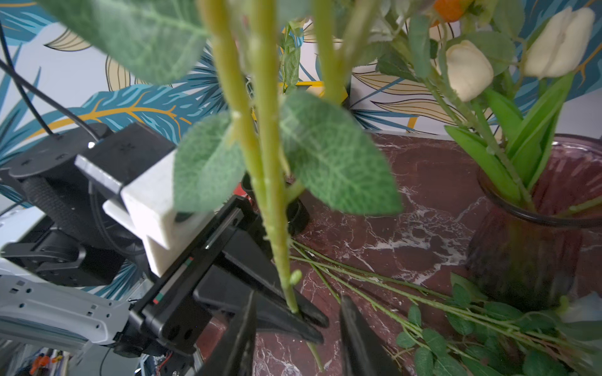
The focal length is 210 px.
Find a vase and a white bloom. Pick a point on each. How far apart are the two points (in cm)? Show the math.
Vase: at (525, 246), depth ≈ 22.4 cm
White bloom: at (469, 65), depth ≈ 17.2 cm
Gap across the image ≈ 18.3 cm
Depth gap = 22.4 − 17.2 = 5.2 cm
Total distance = √(gap across the image² + depth gap²) = √(18.3² + 5.2²) = 19.0 cm
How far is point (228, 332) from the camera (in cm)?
7.2
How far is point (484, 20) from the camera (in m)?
0.17
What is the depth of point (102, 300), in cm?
38.7
